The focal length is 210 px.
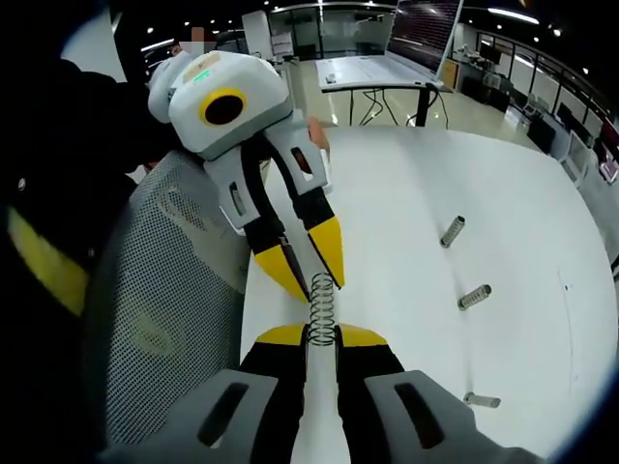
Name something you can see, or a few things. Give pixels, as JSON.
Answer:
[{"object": "spring", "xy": [322, 307]}]

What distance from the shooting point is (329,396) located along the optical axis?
170mm

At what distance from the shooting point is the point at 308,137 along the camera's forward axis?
4.95 inches

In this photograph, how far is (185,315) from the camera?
0.614 ft

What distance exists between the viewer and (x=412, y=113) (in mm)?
2139

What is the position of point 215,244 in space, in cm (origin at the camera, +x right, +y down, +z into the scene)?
(-13.6, 1.0, 24.8)

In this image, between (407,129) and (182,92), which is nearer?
(182,92)

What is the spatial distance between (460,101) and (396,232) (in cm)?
432.5

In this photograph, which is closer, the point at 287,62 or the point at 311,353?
the point at 311,353

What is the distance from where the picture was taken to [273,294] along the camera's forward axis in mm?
245

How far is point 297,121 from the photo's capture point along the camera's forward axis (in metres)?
0.122

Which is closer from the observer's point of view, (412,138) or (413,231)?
(413,231)

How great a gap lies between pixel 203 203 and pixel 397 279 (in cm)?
26.7

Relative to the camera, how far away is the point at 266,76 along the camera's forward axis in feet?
0.261

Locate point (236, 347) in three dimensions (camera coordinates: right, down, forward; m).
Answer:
(-0.112, 0.153, 0.237)

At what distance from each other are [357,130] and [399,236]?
0.312 metres

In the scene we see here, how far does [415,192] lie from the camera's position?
1.024 ft

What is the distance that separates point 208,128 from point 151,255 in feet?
0.553
